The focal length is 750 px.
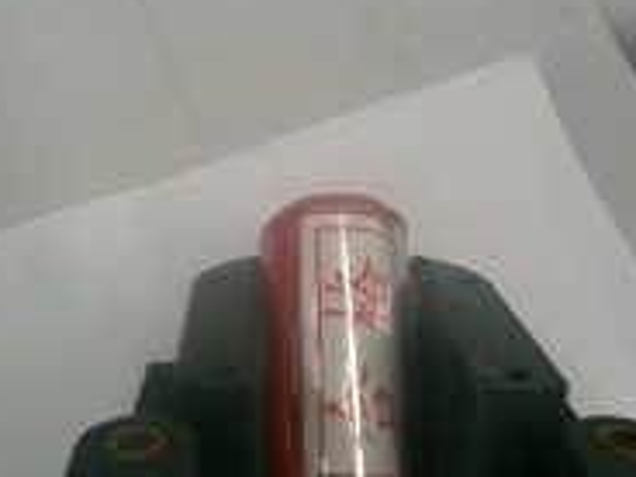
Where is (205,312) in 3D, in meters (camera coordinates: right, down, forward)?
(-0.014, 0.009, 0.091)

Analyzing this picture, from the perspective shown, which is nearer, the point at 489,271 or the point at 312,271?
the point at 312,271

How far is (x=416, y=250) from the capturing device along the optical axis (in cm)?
14.3

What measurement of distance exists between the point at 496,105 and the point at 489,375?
3.59 inches

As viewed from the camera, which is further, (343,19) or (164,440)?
(343,19)

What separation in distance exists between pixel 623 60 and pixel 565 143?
0.027 meters

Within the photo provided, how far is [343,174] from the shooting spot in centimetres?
14.7

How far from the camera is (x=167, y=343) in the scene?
0.133 m

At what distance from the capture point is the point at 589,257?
145 millimetres

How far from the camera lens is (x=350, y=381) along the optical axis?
0.088 m

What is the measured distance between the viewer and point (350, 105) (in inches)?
6.12

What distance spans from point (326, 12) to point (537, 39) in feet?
0.147

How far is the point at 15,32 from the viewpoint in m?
0.155

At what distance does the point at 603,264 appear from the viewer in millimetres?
145

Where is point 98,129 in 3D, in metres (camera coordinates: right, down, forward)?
(-0.044, -0.022, 0.149)

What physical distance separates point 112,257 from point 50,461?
3.8 centimetres

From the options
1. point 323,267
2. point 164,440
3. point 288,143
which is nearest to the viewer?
point 164,440

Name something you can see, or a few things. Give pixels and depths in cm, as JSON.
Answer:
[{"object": "red cylindrical stamp", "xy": [340, 378], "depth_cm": 8.8}]
